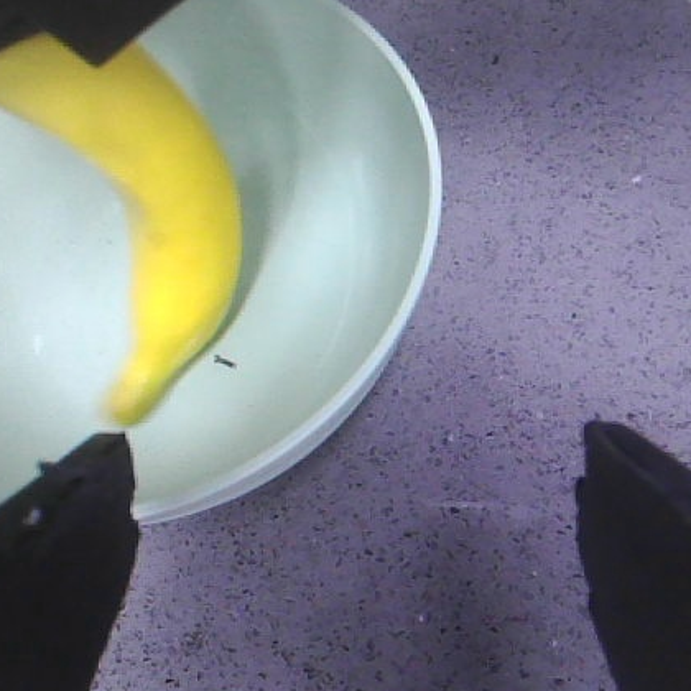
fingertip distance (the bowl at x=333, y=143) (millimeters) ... 205
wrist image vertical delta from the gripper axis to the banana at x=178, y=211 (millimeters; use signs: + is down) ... -4
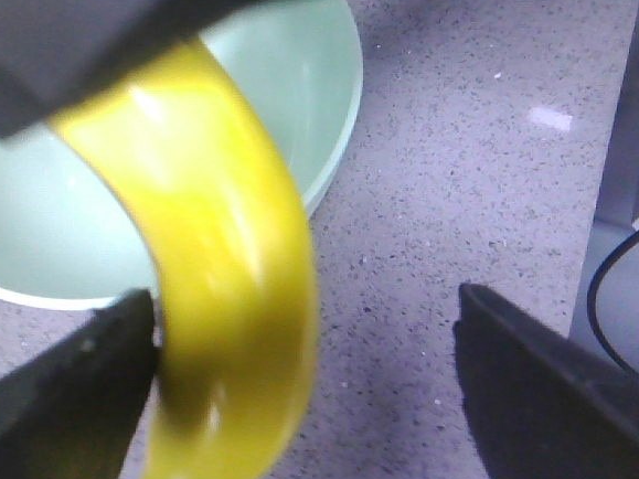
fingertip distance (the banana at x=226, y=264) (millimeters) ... 32
